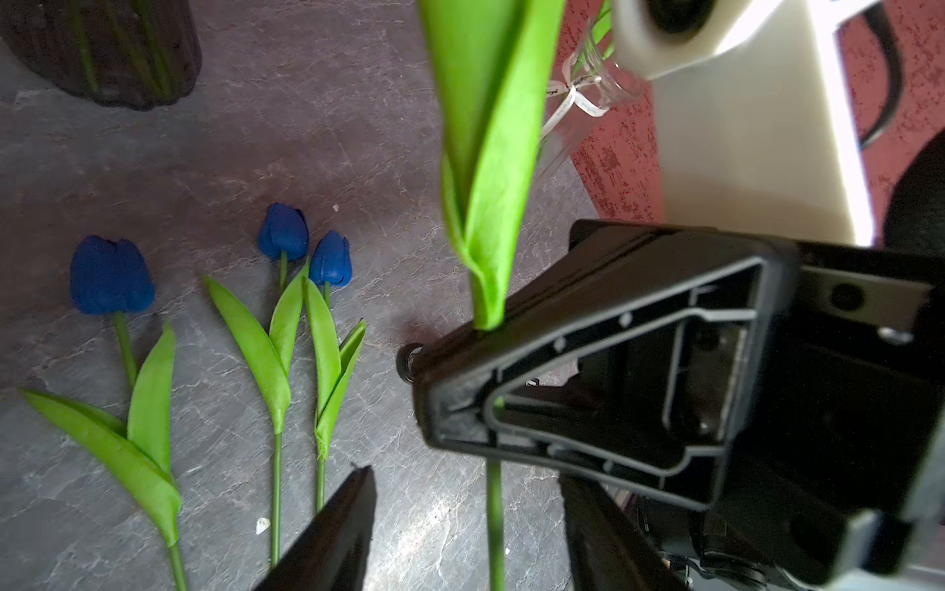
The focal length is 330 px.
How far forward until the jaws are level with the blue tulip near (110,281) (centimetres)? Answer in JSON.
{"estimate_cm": 11.1}
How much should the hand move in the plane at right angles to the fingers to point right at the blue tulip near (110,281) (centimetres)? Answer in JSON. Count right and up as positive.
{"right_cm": -20.6, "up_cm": 0.8}
